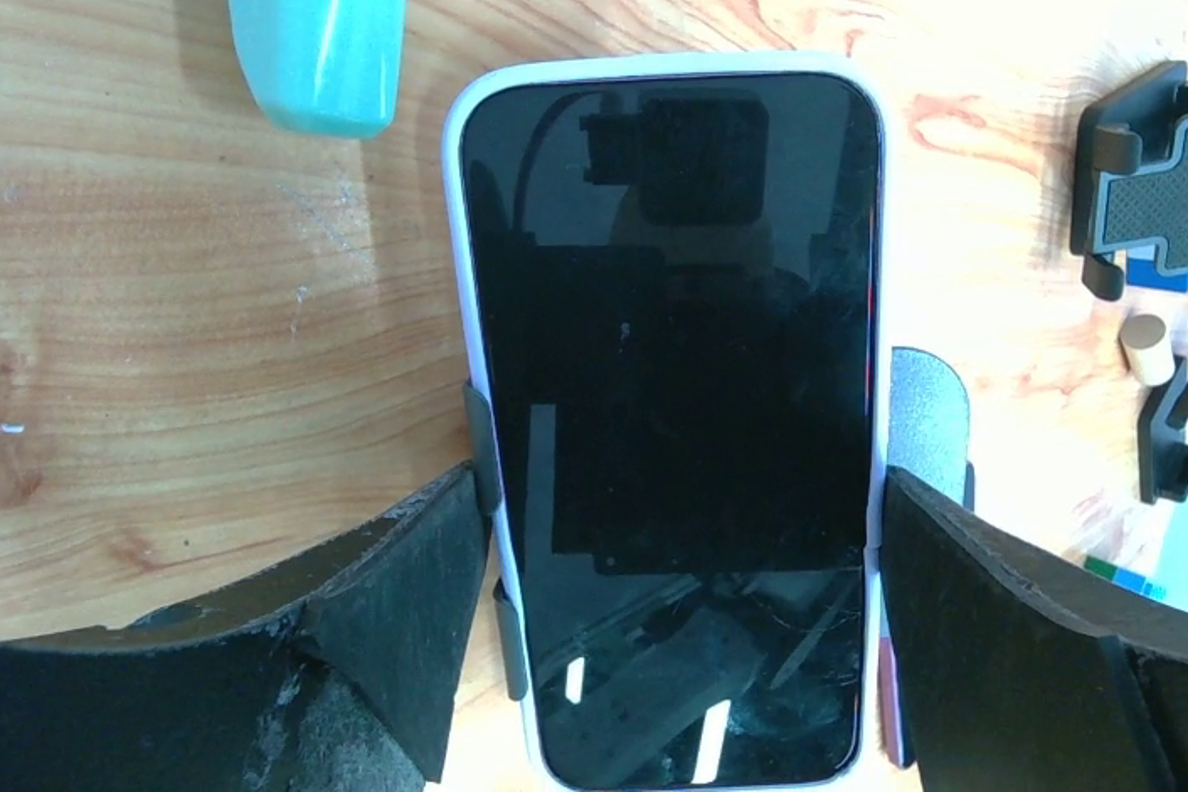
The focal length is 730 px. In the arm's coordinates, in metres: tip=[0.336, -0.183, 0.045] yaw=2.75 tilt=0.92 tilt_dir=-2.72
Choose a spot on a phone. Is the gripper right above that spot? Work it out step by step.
Phone: pixel (665, 177)
Spot straight below the gripper: (684, 480)
Offset right in the picture ≈ -0.015 m
Offset up in the picture ≈ 0.059 m
Picture right, in the arm's axes = (cos(yaw), sin(yaw)) = (cos(2.75), sin(2.75)) = (-0.924, 0.382)
Picture up, in the arm's axes = (-sin(yaw), cos(yaw)) = (-0.382, -0.924)
Move = offset right * picture right + offset up * picture up = -0.015 * (-0.924, 0.382) + 0.059 * (-0.382, -0.924) = (-0.009, -0.060) m
Target = tip + move = (0.336, -0.183) + (-0.009, -0.060) = (0.327, -0.243) m
Length of the move = sqrt((-0.009)^2 + (-0.060)^2) = 0.061 m
Lined up (within 0.02 m)? 0.061 >= 0.02, so no
